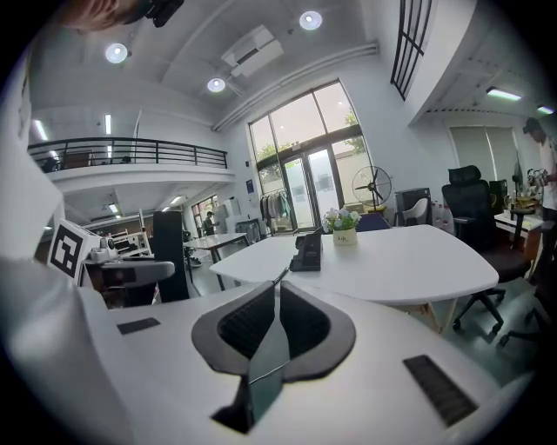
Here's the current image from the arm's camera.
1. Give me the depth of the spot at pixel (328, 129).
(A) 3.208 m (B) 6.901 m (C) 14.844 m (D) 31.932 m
(A) 3.208 m
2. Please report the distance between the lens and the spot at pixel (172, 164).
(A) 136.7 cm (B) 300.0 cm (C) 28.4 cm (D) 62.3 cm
(B) 300.0 cm
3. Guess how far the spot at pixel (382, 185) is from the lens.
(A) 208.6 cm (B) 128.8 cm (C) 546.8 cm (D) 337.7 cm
(A) 208.6 cm
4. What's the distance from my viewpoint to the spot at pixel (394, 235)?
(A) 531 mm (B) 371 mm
(A) 531 mm
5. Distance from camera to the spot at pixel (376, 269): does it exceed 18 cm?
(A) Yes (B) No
(A) Yes
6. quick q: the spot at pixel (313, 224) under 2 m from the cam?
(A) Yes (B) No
(B) No
